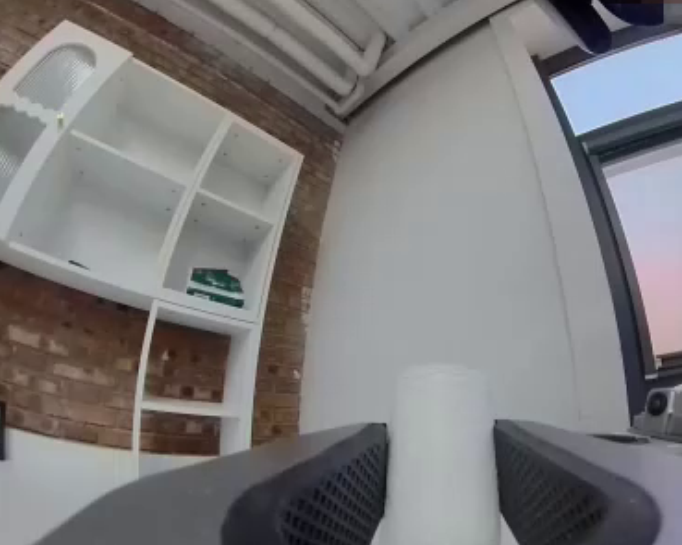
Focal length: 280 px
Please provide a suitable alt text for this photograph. A white cylindrical object stands between two dark gripper jaws in a room with brick walls and white shelving.
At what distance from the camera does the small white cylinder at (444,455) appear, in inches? Approx. 3.6 inches
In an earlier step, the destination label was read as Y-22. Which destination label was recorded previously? Y-22
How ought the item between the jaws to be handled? It should be held with gentle, even pressure from both sides and kept steady so that it does not slip or tip.
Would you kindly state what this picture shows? The picture shows a gripper's view of a plain white cylinder between its jaws, with a white shelving unit against a brick wall on the left and a window on the right.
